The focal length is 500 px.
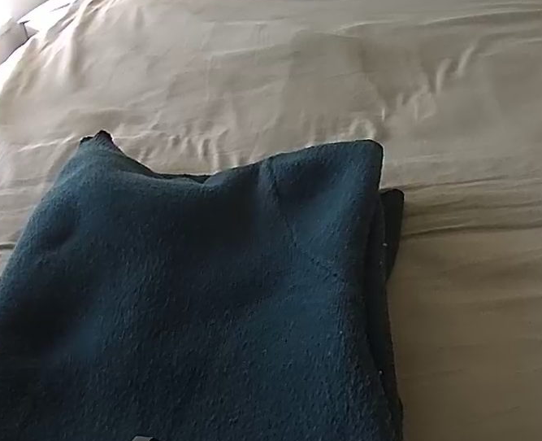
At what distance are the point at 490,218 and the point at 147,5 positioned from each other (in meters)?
0.846

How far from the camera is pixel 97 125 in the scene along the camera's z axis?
18.82 inches

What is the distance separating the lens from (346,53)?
505 mm

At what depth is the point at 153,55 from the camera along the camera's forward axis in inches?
24.44

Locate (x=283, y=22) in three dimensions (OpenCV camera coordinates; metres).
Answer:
(0.006, -0.261, 0.632)

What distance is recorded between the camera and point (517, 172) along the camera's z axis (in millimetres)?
302

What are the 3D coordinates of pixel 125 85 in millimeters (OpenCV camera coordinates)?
(-172, -157, 555)

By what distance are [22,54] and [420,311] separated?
923mm

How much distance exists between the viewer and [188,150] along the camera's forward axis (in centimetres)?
39.5

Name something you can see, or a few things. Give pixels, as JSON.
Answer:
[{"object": "dark green fleece sweater", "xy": [197, 361]}]

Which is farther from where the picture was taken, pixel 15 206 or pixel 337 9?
pixel 337 9

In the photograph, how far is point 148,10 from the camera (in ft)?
2.803

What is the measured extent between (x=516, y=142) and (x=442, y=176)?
74 millimetres

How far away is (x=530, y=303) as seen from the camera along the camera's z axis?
219 mm

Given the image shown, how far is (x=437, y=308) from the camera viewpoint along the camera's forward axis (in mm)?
229

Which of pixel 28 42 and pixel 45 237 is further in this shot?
pixel 28 42

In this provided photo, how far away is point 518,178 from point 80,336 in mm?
268

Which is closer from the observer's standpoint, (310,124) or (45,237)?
(45,237)
